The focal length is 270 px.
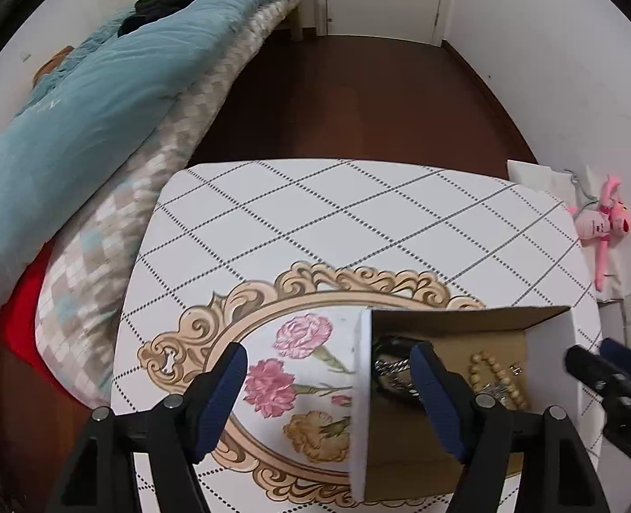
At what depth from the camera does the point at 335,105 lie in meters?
1.069

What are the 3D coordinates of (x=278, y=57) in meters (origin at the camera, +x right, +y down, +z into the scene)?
(-0.243, -1.239, 1.359)

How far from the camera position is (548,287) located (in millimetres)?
223

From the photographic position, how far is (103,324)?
24.9cm

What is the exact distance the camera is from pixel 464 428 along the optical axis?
59mm

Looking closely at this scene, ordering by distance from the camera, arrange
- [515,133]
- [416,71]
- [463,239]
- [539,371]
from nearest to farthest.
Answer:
[539,371], [463,239], [515,133], [416,71]

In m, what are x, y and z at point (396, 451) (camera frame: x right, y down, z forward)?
(0.064, 0.155, 0.171)

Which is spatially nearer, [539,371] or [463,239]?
[539,371]

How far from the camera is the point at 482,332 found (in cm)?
20.6

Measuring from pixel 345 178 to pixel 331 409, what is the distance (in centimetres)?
23.0

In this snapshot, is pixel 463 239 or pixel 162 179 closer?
pixel 463 239

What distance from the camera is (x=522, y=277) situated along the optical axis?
0.755 ft

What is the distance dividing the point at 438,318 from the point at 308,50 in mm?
1852

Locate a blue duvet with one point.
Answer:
(79, 94)

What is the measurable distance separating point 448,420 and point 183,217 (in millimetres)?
304

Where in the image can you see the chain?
(391,366)

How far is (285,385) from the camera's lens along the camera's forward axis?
203 millimetres

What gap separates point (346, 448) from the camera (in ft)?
0.581

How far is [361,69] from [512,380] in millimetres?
1562

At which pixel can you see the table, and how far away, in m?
(324,219), 0.269 m
